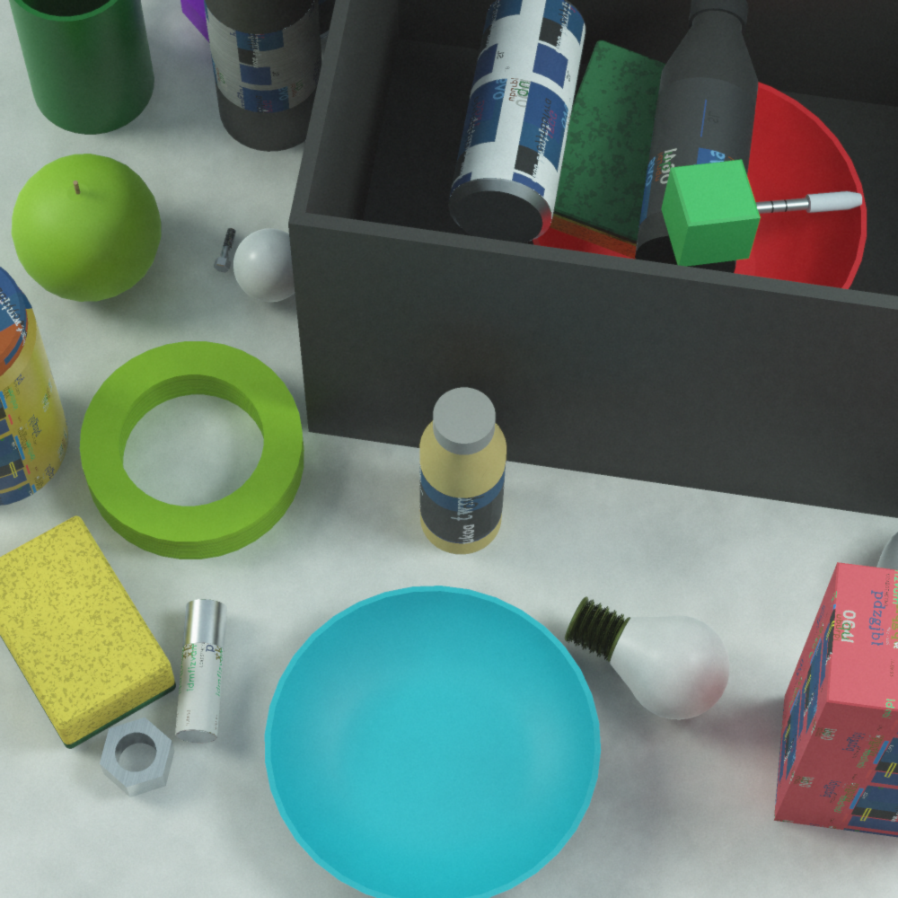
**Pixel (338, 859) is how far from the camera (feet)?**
~3.9 feet

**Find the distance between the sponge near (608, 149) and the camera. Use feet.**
~4.2 feet

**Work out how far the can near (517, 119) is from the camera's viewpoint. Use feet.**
~4.1 feet

